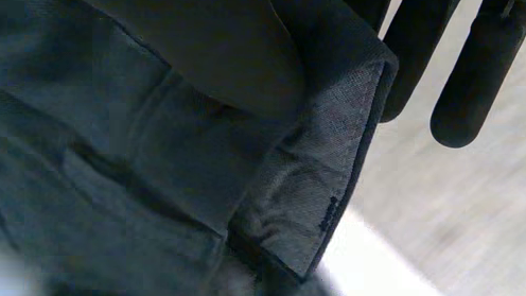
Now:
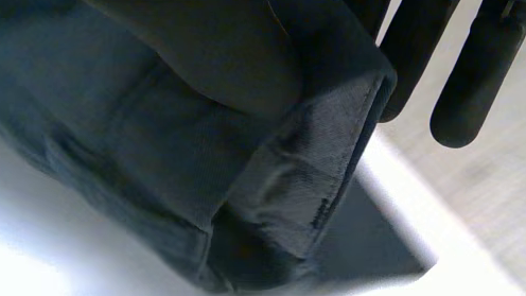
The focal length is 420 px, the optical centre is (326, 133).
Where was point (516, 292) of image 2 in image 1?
out of view
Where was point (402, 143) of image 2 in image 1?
[367, 209]
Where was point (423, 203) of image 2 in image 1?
[395, 271]
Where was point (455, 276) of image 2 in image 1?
out of view
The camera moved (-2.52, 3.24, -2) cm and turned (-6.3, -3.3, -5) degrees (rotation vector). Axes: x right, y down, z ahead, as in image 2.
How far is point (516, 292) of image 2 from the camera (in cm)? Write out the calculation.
Match in image 1: out of view, so can't triangulate
Depth ≈ 51.2 cm
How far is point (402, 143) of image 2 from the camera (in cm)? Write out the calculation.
Match in image 1: (367, 209)
Lens distortion: small
With the camera's turn undone = (367, 209) rotated by (6.3, 3.3, 5) degrees = (386, 167)
Disparity in y = 167 − 143 = 24 px
Pixels from centre = 167 − 133 = 34 px
Depth = (focal length × move down − pixels from centre × move ahead) ÷ disparity = (420 × 3.24 − 34 × (-2)) ÷ 24 = (1360.8 − (-68)) ÷ 24 = 1428.8 ÷ 24 = 59.5 cm
